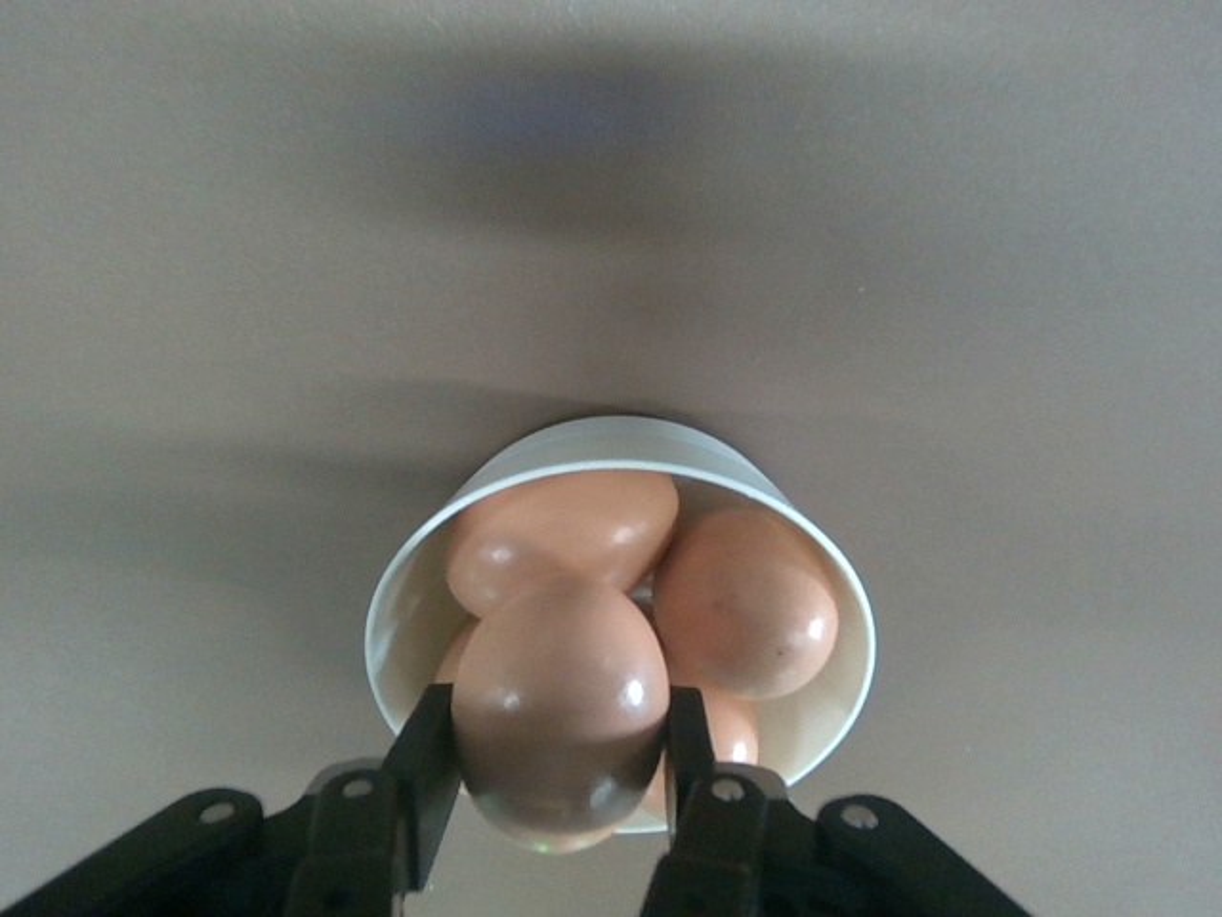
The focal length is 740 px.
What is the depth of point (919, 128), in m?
0.162
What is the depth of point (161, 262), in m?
0.176
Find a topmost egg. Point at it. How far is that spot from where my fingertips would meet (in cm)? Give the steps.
Where the fingertips would meet: pixel (567, 730), depth ≈ 16.4 cm
Topmost egg: pixel (600, 526), depth ≈ 16.5 cm
Forward = object depth - fingertip depth = 16.5 - 16.4 = 0.1 cm
Right of the fingertips ≈ 0.7 cm
Down from the fingertips ≈ -4.5 cm
Distance = sqrt(forward^2 + right^2 + down^2) = sqrt(0.1^2 + 0.7^2 + (-4.5)^2) = 4.6 cm
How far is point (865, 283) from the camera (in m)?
0.179
